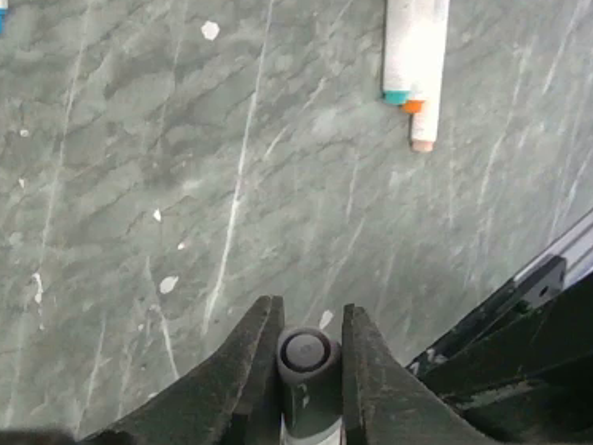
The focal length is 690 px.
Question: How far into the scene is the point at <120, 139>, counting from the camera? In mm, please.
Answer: 233 mm

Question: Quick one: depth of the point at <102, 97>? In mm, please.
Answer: 224 mm

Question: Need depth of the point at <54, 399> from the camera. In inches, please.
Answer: 9.5 in

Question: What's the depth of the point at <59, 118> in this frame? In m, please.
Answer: 0.215 m

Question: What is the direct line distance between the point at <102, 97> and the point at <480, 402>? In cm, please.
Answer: 14.9 cm

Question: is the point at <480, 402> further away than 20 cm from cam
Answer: No

